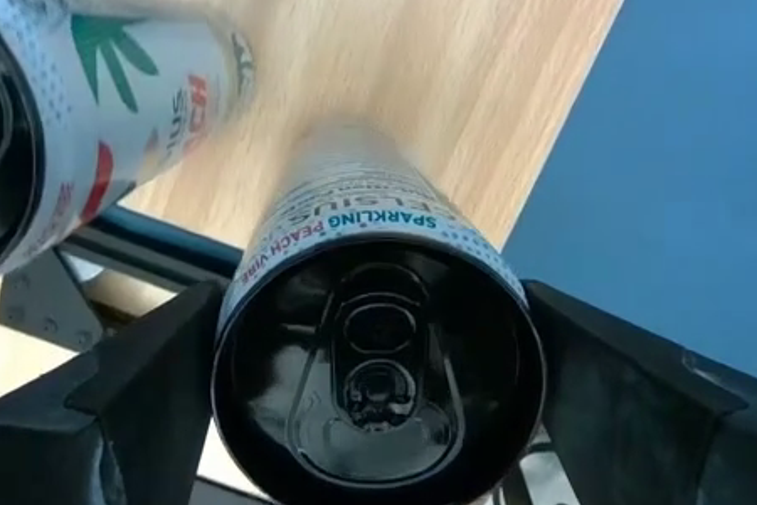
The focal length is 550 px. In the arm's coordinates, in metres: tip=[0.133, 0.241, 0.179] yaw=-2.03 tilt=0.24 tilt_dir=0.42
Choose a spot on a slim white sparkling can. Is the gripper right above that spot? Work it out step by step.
Slim white sparkling can: at (381, 361)
Where the gripper would land: (369, 310)
Error right in the picture ≈ 0.004 m
Error up in the picture ≈ 0.001 m
Picture right, in the arm's axes = (cos(yaw), sin(yaw)) = (cos(-2.03), sin(-2.03)) = (-0.443, -0.896)
Picture up, in the arm's axes = (-sin(yaw), cos(yaw)) = (0.896, -0.443)
Move = error right · picture right + error up · picture up = 0.004 · (-0.443, -0.896) + 0.001 · (0.896, -0.443) = (-0.001, -0.004) m
New position = tip + move = (0.133, 0.241) + (-0.001, -0.004) = (0.132, 0.237) m
Length of the move = √((-0.001)² + (-0.004)²) = 0.004 m
Lined up (within 0.02 m)? 0.004 < 0.02, so yes
